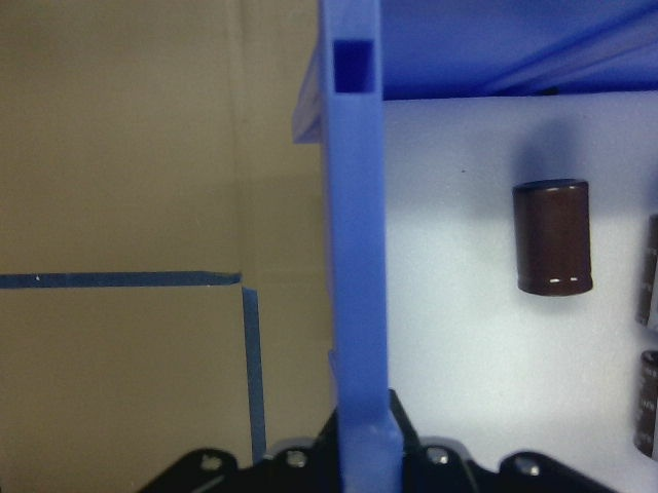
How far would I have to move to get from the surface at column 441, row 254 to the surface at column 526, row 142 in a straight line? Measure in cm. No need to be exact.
A straight line from the surface at column 441, row 254 to the surface at column 526, row 142 would be 8 cm long.
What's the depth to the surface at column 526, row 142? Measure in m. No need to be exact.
From the viewpoint of this photo, the surface at column 526, row 142 is 0.26 m away.
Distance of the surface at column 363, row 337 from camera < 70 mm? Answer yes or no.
No.
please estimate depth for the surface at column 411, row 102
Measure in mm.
In this image, the depth of the surface at column 411, row 102 is roughly 259 mm.
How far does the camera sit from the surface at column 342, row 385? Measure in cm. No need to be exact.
In this image, the depth of the surface at column 342, row 385 is roughly 11 cm.
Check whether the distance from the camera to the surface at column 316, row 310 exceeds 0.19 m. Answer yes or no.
Yes.
